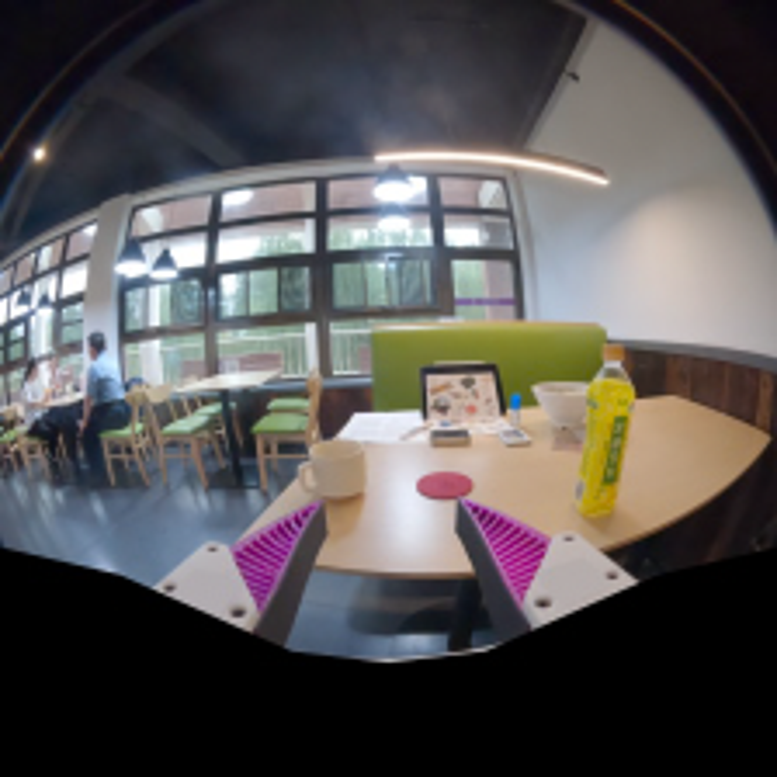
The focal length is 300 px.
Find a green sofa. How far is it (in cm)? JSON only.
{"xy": [487, 355], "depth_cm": 148.8}
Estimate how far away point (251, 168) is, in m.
2.668
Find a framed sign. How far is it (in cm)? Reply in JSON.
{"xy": [459, 393], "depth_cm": 90.7}
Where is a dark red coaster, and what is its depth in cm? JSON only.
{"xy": [445, 487], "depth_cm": 46.8}
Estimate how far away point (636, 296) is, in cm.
130.4
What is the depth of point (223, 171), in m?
2.580
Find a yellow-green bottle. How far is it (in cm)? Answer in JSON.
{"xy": [608, 435], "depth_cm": 29.7}
